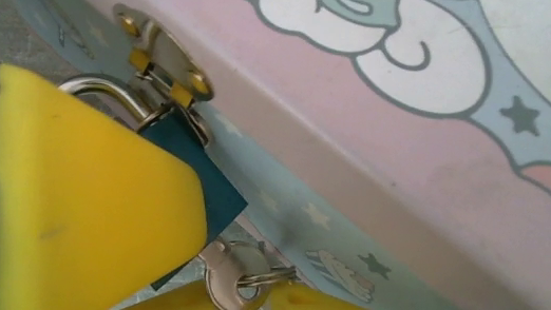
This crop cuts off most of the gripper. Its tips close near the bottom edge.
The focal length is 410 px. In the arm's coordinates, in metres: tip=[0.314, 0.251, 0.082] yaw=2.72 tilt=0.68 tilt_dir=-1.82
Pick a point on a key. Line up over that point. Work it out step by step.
Key: pixel (231, 278)
Spot straight below the gripper: (245, 297)
Offset right in the picture: about 0.000 m
Offset up in the picture: about 0.005 m
Picture right, in the arm's axes = (cos(yaw), sin(yaw)) = (cos(2.72), sin(2.72)) = (-0.912, 0.409)
Picture up, in the arm's axes = (-sin(yaw), cos(yaw)) = (-0.409, -0.912)
Move = offset right * picture right + offset up * picture up = 0.000 * (-0.912, 0.409) + 0.005 * (-0.409, -0.912) = (-0.002, -0.005) m
Target = tip + move = (0.314, 0.251) + (-0.002, -0.005) = (0.312, 0.246) m
Length of the move = sqrt((-0.002)^2 + (-0.005)^2) = 0.005 m
Lined up before the move (within 0.02 m)? 0.005 < 0.02, so yes
